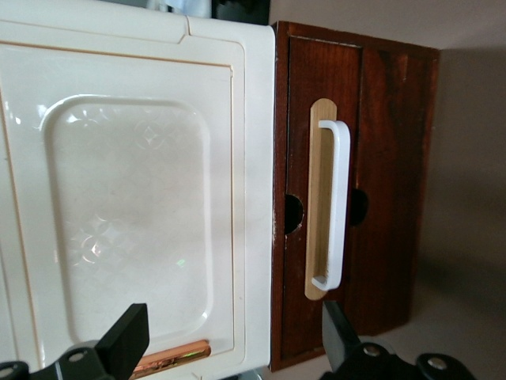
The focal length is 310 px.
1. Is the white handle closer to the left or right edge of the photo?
right
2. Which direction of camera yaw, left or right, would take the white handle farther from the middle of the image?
left
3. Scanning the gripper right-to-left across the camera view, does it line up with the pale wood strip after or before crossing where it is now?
before
